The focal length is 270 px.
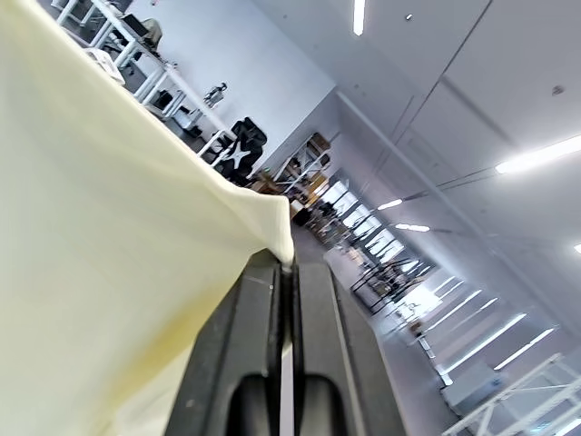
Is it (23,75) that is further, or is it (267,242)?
(23,75)

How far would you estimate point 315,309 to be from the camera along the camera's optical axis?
0.066 metres

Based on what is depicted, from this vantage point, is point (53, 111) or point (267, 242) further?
point (53, 111)

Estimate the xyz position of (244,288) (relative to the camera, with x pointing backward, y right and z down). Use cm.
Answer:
(-7.1, -1.2, 1.4)

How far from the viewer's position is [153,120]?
10.0 cm

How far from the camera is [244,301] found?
6.7 cm

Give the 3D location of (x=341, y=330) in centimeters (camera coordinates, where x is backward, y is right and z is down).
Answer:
(-6.2, 1.2, 2.2)

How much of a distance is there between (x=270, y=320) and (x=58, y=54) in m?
0.136

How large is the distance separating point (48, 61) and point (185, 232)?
0.092m

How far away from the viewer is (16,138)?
0.404 ft

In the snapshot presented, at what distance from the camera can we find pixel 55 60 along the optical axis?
11.1cm

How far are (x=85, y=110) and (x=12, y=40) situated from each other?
0.044 m

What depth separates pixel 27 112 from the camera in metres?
0.120

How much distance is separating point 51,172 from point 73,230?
28 mm

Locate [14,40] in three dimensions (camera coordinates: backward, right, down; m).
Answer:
(-0.110, -0.116, -0.081)

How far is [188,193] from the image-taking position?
0.321 ft

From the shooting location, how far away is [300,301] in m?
0.067

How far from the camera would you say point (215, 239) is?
10.1 cm
